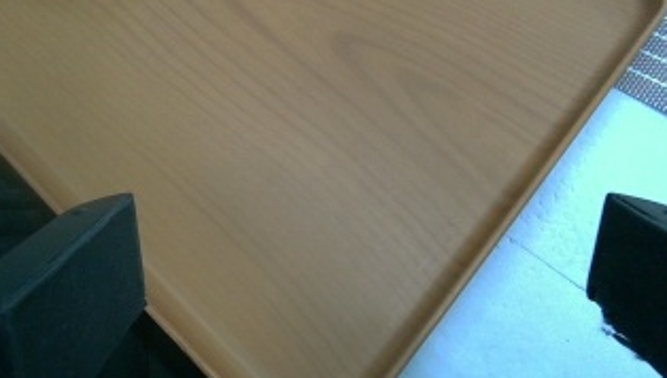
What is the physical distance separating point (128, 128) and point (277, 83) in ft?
0.233

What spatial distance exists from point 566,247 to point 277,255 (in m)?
0.111

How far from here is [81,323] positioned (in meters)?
0.070

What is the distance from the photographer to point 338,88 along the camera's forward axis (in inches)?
8.26

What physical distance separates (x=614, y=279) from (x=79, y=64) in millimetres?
239

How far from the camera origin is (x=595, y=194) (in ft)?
0.613

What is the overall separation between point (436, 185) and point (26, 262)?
0.150 metres

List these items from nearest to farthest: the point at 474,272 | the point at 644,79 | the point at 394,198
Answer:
the point at 474,272 → the point at 394,198 → the point at 644,79

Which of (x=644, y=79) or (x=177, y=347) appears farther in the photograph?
(x=644, y=79)

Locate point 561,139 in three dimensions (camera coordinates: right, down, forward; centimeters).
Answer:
(9.3, -2.1, 19.0)

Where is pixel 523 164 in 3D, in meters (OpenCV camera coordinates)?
(0.077, -0.010, 0.189)

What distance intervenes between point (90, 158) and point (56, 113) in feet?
0.111

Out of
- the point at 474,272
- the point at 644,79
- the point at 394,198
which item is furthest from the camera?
the point at 644,79

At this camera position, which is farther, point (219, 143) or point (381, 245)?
point (219, 143)

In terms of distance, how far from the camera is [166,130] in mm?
206

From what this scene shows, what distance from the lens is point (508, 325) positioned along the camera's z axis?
0.551 feet

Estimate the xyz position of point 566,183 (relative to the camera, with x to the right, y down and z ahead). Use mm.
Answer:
(94, -2, 189)

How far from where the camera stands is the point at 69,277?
66 millimetres

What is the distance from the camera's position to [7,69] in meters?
0.227

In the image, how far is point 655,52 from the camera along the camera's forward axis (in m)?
0.213

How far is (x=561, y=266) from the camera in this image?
17.6 centimetres

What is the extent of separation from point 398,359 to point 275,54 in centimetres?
14.7

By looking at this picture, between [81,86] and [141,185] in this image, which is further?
[81,86]
